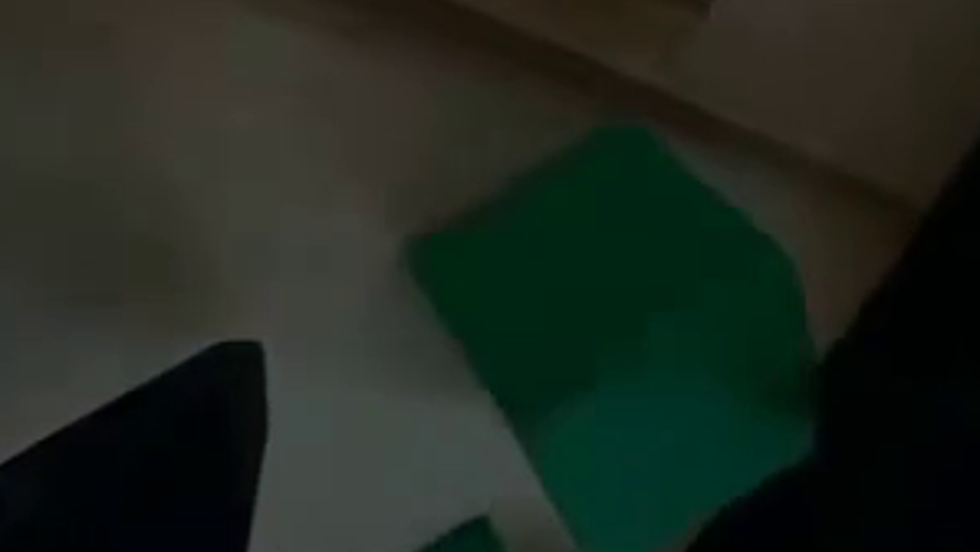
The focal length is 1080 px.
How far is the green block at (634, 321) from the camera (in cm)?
11.2
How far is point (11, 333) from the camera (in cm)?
10.6
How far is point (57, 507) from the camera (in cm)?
6.9
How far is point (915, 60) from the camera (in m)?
0.127
